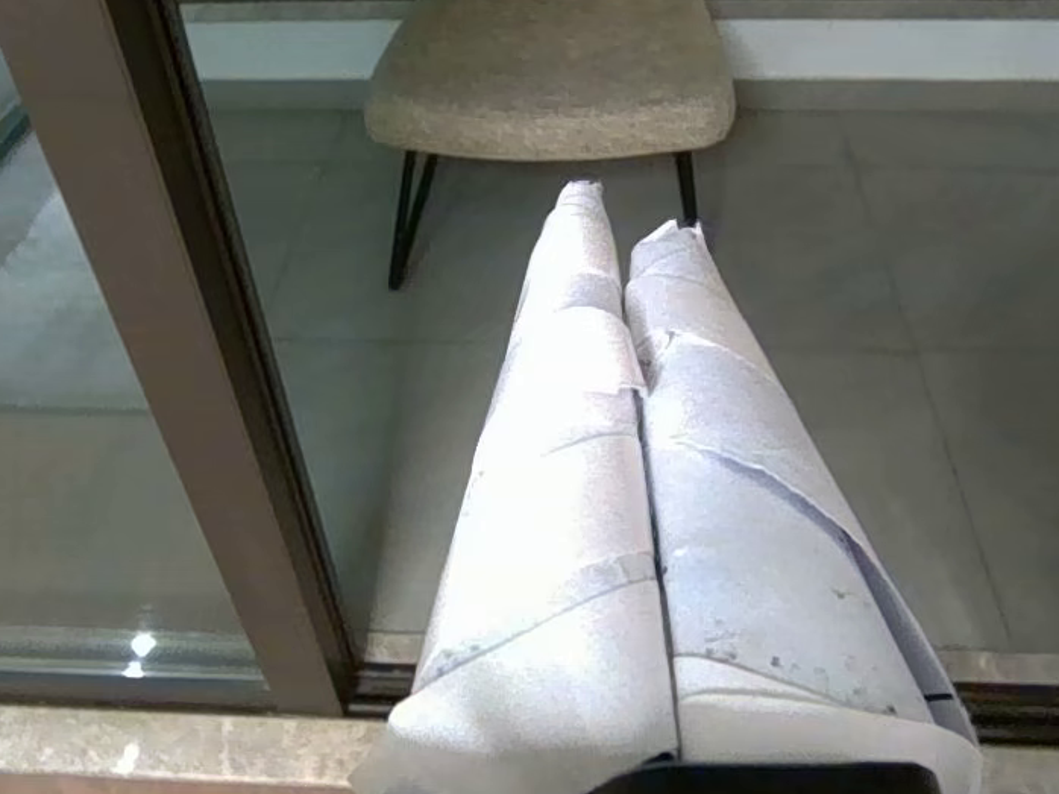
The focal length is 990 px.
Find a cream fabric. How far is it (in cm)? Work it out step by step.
Position in the image: (524, 76)
Opposite edges: (373, 76), (728, 72)
Size in the image = √((728 - 373)² + (76 - 72)²) = 355 px
Actual size ≈ 63.0 cm
Depth = focal length × actual size / size in the image = 990 × 63.0 / 355 = 175.7 cm
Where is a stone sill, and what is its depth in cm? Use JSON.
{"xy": [747, 0], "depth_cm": 223.8}
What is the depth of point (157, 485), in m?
1.048
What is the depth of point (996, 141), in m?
2.164
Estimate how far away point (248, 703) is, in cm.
127.4
